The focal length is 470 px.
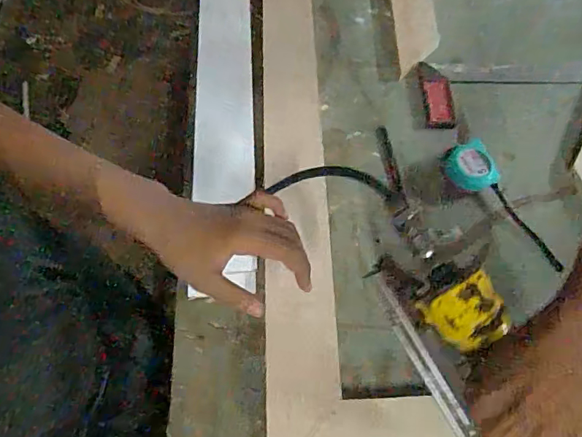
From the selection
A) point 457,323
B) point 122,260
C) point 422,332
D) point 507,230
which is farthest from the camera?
point 507,230

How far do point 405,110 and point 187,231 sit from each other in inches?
15.63

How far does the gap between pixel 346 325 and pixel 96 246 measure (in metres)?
0.284

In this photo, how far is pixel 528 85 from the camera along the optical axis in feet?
2.311

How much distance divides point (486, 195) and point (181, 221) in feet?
1.325

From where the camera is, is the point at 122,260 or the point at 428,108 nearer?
the point at 122,260

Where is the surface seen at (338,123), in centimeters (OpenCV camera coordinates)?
(7.0, -14.1, 68.8)

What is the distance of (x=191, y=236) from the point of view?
1.421ft

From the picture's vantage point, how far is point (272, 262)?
55.4 cm

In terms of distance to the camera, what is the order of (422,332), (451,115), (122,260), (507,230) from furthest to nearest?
(451,115) > (507,230) > (122,260) > (422,332)

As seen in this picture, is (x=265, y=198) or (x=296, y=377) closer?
(x=265, y=198)

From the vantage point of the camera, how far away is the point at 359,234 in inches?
23.38

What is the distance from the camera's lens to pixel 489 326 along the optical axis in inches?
11.45

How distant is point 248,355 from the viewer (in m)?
0.532

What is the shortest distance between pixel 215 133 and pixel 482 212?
23.14 inches

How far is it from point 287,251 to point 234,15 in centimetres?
67.9

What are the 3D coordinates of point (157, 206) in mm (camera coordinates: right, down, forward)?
(-120, -11, 434)

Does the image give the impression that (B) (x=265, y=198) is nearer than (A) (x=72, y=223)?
No

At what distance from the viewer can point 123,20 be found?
628 mm

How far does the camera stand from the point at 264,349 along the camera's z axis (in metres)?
0.532

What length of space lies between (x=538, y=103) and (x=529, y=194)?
0.171 m

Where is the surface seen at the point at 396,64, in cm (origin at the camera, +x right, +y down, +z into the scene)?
(16.4, -23.8, 71.4)

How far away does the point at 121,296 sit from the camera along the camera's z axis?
428 millimetres
